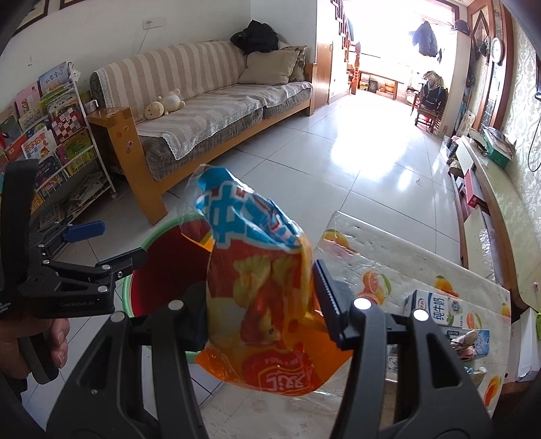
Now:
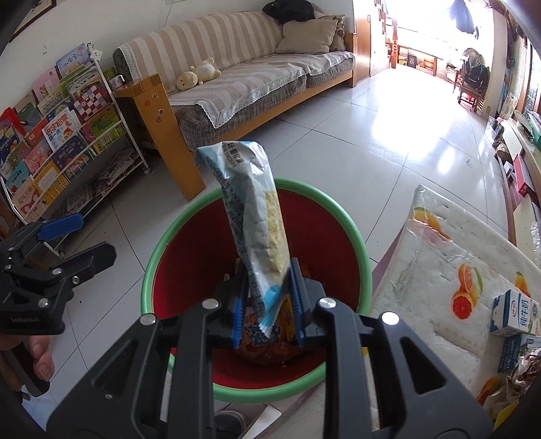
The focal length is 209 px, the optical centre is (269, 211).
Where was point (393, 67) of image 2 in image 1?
[353, 92]
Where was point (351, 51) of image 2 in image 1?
[309, 81]
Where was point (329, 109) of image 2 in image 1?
[284, 139]
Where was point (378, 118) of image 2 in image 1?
[330, 146]
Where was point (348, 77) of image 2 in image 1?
[304, 106]
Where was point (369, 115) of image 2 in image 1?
[322, 143]
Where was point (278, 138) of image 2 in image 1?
[234, 167]
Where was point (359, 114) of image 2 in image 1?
[312, 142]
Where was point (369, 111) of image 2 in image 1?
[322, 139]
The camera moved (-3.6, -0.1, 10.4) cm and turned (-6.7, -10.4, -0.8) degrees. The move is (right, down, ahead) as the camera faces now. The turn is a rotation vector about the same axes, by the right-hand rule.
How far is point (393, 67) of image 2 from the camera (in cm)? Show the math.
In image 1: (353, 92)
Lens distortion: too large to triangulate
Depth ≈ 238.8 cm
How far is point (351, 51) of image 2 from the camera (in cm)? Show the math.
In image 1: (309, 81)
Lens distortion: too large to triangulate
Depth ≈ 137.5 cm
